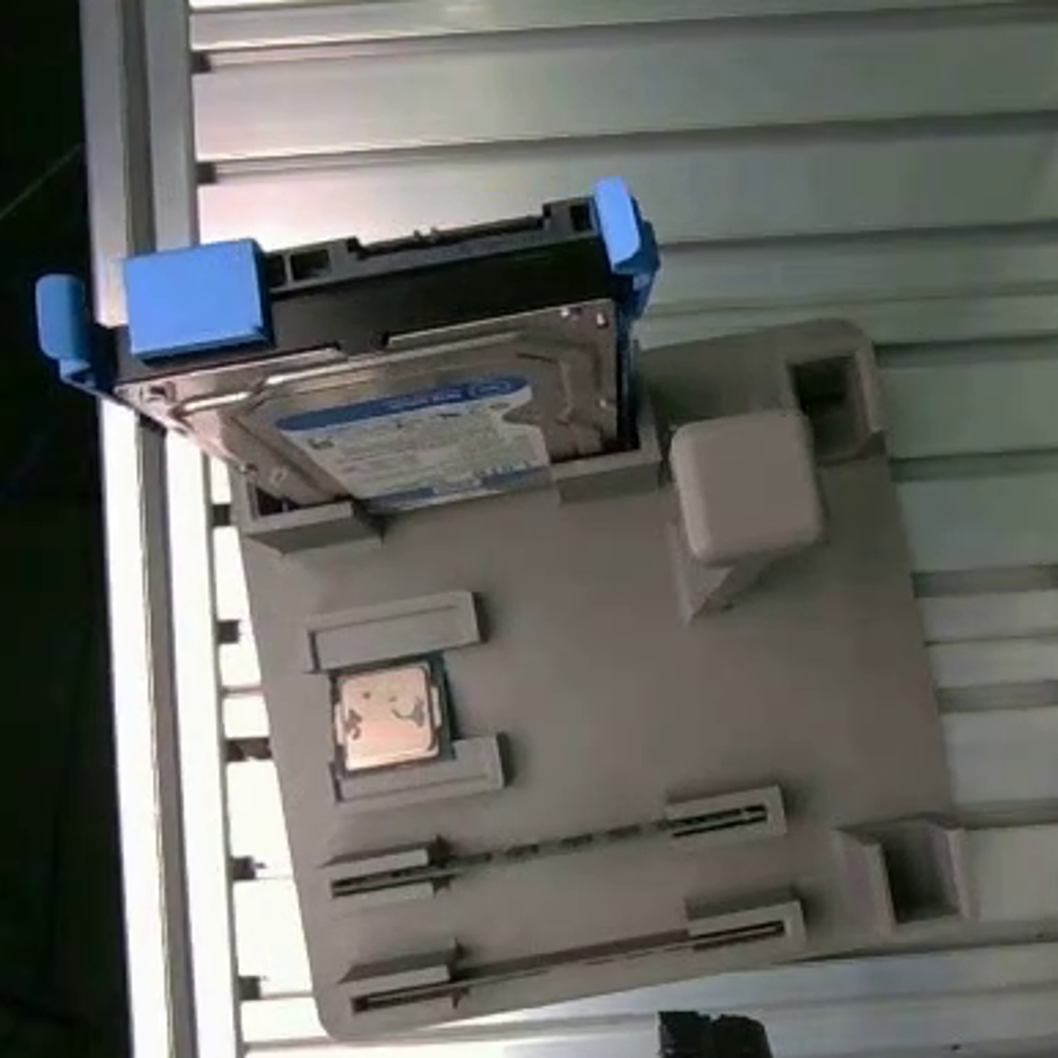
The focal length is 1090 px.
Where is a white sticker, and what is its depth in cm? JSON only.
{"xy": [434, 445], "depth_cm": 28.7}
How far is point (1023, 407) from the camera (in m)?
0.372
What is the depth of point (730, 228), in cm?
37.3
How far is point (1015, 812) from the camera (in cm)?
36.7
